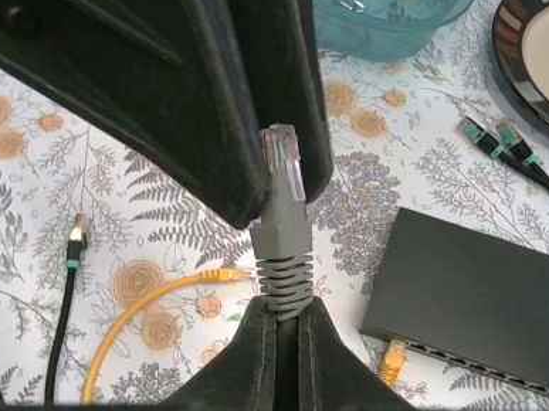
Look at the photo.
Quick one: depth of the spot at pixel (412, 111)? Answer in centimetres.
50.2
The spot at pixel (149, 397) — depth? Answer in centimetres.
38.4
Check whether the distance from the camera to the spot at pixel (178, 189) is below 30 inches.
Yes
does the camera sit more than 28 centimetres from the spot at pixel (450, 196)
Yes
